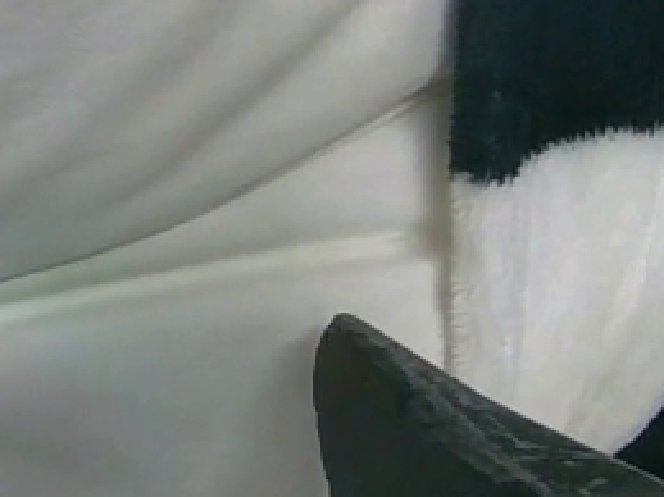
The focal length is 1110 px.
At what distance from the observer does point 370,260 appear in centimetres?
16.4

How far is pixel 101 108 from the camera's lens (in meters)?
0.128

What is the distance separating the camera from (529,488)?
0.092m

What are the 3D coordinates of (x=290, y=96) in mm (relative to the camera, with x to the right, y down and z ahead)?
(-6, -20, 146)

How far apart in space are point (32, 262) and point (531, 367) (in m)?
0.082

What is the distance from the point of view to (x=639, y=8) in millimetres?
172

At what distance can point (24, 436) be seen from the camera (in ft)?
0.465

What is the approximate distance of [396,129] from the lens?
16.0 centimetres

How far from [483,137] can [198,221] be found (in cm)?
4.3

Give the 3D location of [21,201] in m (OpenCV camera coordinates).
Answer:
(-0.037, -0.006, 0.129)

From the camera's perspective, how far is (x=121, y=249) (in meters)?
0.144

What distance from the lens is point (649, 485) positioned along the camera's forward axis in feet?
0.323

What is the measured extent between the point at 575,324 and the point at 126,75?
88 mm

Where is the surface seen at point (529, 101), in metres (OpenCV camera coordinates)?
(0.026, -0.021, 0.166)

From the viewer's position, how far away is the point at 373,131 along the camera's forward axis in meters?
0.158
